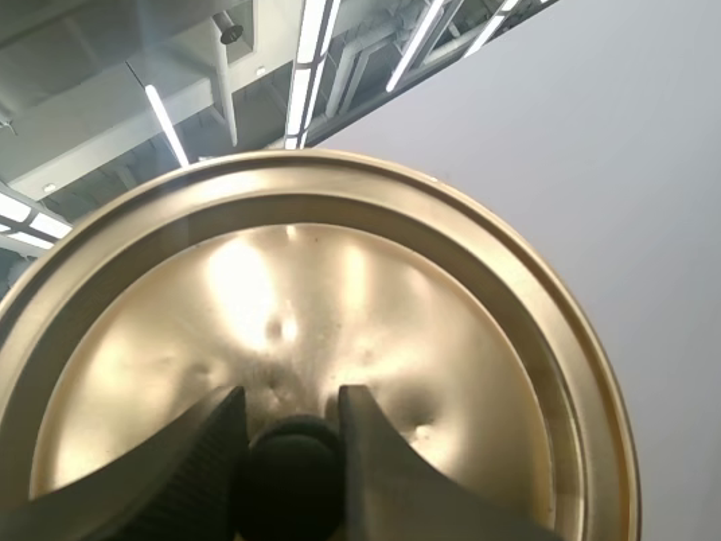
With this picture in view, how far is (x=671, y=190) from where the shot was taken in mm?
361

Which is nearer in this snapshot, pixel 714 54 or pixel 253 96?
pixel 714 54

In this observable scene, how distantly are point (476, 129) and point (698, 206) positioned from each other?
6.18 inches

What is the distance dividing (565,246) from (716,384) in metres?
0.119

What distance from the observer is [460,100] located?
1.274ft

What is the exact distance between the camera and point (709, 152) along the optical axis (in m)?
0.370

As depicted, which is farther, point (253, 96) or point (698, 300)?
point (253, 96)

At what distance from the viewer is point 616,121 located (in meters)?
0.381

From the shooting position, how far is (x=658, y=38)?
40.3cm

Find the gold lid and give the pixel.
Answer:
(311, 306)

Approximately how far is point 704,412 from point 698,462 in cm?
2.9

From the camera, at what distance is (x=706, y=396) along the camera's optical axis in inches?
12.44

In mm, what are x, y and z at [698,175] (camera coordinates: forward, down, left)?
(364, -65, -232)

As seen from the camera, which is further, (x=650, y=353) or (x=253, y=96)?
(x=253, y=96)

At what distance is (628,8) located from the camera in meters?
0.414

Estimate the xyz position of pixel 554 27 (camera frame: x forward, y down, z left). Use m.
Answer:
(0.410, -0.189, -0.151)

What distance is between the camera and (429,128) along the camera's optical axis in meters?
0.380
